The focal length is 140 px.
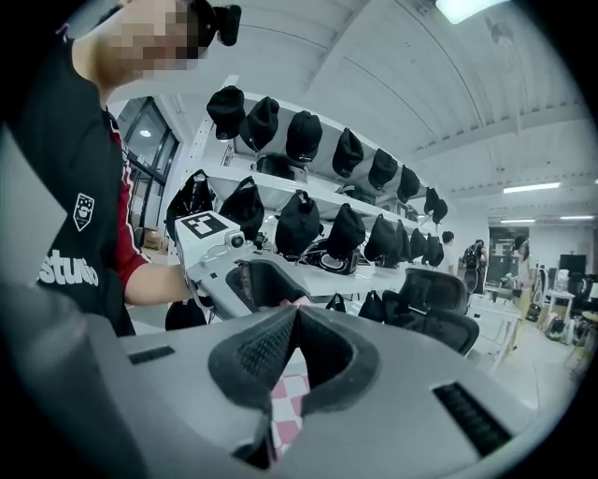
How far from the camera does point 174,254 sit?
422 millimetres

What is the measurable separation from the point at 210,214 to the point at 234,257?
3.37 inches

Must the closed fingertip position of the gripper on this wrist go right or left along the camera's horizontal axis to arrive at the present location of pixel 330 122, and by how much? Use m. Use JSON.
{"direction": "right", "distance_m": 0.177}

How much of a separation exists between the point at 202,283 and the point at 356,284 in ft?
2.32

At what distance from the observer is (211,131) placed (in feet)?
1.50

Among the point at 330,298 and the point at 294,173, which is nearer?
the point at 330,298

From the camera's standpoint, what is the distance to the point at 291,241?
49.7 centimetres

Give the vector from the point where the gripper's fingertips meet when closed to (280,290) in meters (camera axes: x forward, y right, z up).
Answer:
(0.065, -0.016, -0.014)

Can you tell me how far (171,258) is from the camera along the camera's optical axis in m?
0.42

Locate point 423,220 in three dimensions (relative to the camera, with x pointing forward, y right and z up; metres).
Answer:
(1.204, 1.333, 0.186)

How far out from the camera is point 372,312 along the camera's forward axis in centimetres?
63.0

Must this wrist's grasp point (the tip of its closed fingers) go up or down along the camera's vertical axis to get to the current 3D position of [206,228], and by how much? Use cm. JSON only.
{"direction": "up", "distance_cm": 6.5}

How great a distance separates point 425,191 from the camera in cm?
104.6

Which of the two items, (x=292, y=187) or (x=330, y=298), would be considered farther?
(x=330, y=298)

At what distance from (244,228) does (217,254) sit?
0.27 meters

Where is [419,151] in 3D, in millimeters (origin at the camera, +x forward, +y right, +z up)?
(1684, 1996, 1437)

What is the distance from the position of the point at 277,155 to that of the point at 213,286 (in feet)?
2.44

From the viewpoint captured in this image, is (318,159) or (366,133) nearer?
(318,159)

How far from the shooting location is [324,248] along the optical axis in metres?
0.98

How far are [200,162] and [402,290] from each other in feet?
3.47

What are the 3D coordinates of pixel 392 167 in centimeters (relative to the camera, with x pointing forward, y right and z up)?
(64.6, 52.1, 38.6)

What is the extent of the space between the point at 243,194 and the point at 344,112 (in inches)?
75.90

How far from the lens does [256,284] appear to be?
0.613 feet

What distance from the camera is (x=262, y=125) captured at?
0.44 meters

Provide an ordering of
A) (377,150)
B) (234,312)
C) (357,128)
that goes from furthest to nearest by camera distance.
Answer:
1. (357,128)
2. (377,150)
3. (234,312)

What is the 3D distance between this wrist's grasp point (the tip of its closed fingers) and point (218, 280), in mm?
91

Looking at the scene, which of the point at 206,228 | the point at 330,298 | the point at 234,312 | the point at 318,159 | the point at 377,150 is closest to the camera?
the point at 234,312
